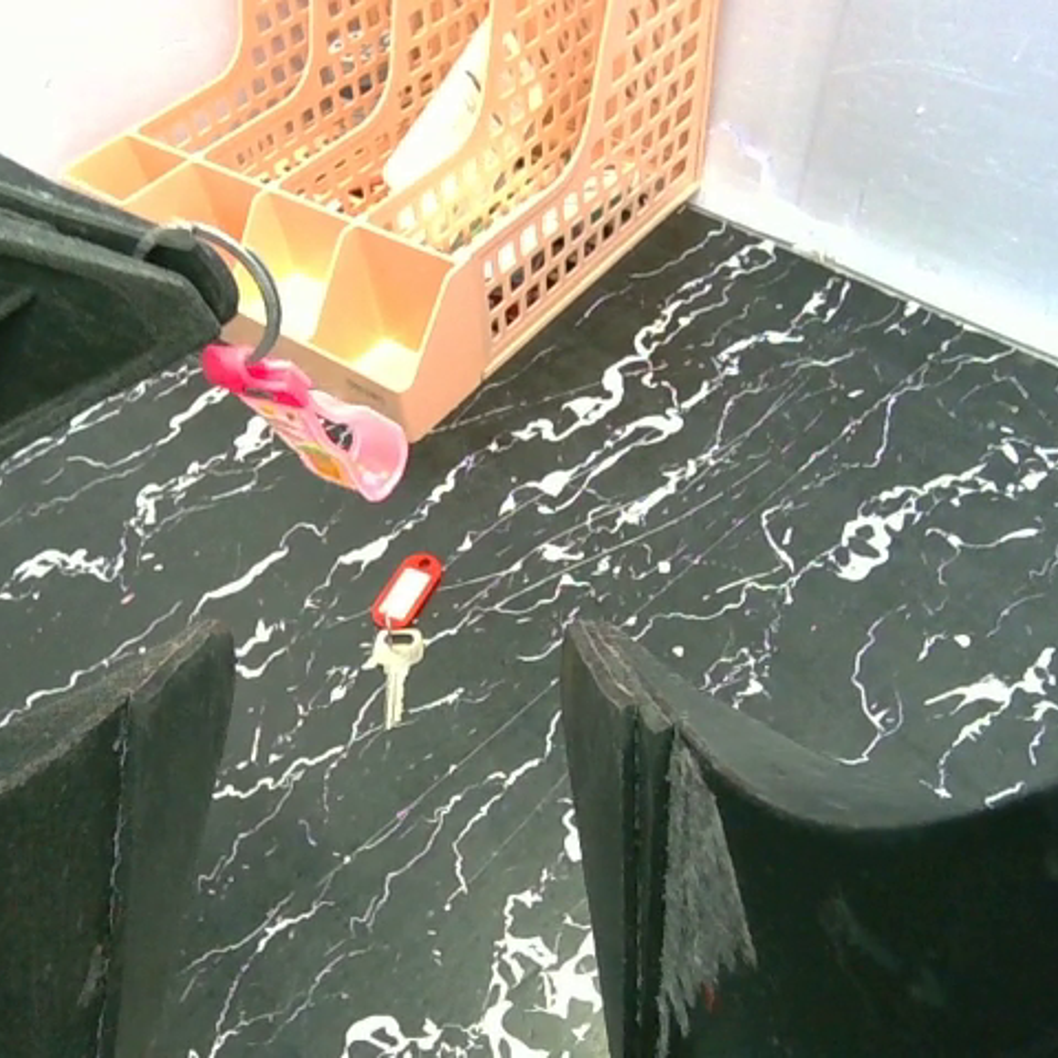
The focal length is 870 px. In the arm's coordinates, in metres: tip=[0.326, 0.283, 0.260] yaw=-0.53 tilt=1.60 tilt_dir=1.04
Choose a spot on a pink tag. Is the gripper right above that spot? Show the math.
Pink tag: at (276, 384)
Spot straight below the gripper: (508, 989)
Error right in the image ≈ -0.023 m
Error up in the image ≈ 0.055 m
Image right, in the arm's axes = (cos(yaw), sin(yaw)) = (cos(-0.53), sin(-0.53)) = (0.863, -0.506)
Image up, in the arm's axes = (-sin(yaw), cos(yaw)) = (0.506, 0.863)
Move = error right × image right + error up × image up = -0.023 × (0.863, -0.506) + 0.055 × (0.506, 0.863) = (0.008, 0.059) m
Goal = tip + move = (0.326, 0.283) + (0.008, 0.059) = (0.334, 0.342) m
Distance to move = √(0.008² + 0.059²) = 0.060 m
Lined up (within 0.02 m)? 0.060 ≥ 0.02, so no
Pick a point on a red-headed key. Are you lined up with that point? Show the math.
Red-headed key: at (413, 583)
Spot straight below the gripper: (508, 989)
Error right in the image ≈ -0.036 m
Error up in the image ≈ 0.192 m
Image right, in the arm's axes = (cos(yaw), sin(yaw)) = (cos(-0.53), sin(-0.53)) = (0.863, -0.506)
Image up, in the arm's axes = (-sin(yaw), cos(yaw)) = (0.506, 0.863)
Move = error right × image right + error up × image up = -0.036 × (0.863, -0.506) + 0.192 × (0.506, 0.863) = (0.066, 0.184) m
Goal = tip + move = (0.326, 0.283) + (0.066, 0.184) = (0.392, 0.467) m
Distance to move = √(0.066² + 0.184²) = 0.195 m
Lined up (within 0.02 m)? 0.195 ≥ 0.02, so no
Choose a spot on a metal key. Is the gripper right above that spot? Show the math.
Metal key: at (400, 649)
Spot straight below the gripper: (508, 989)
Error right in the image ≈ -0.043 m
Error up in the image ≈ 0.154 m
Image right, in the arm's axes = (cos(yaw), sin(yaw)) = (cos(-0.53), sin(-0.53)) = (0.863, -0.506)
Image up, in the arm's axes = (-sin(yaw), cos(yaw)) = (0.506, 0.863)
Move = error right × image right + error up × image up = -0.043 × (0.863, -0.506) + 0.154 × (0.506, 0.863) = (0.041, 0.155) m
Goal = tip + move = (0.326, 0.283) + (0.041, 0.155) = (0.367, 0.438) m
Distance to move = √(0.041² + 0.155²) = 0.160 m
Lined up (within 0.02 m)? 0.160 ≥ 0.02, so no
